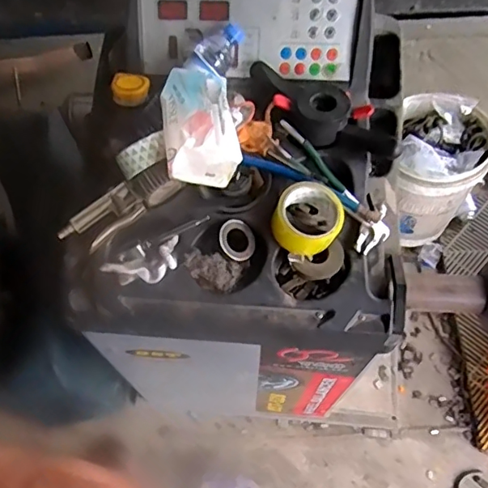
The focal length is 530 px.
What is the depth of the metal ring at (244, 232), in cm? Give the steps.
Edges: (237, 219), (237, 262)
Actual size ~ 6.1 cm
Apparent size = 262 - 219 = 43 px
Distance = focal length * actual size / apparent size = 530 * 6.1 / 43 = 75.2 cm
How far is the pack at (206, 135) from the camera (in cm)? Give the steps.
Edges: (196, 69), (207, 187)
Actual size ~ 16.1 cm
Apparent size = sqrt((207 - 196)**2 + (187 - 69)**2) = 119 px
Distance = focal length * actual size / apparent size = 530 * 16.1 / 119 = 71.7 cm
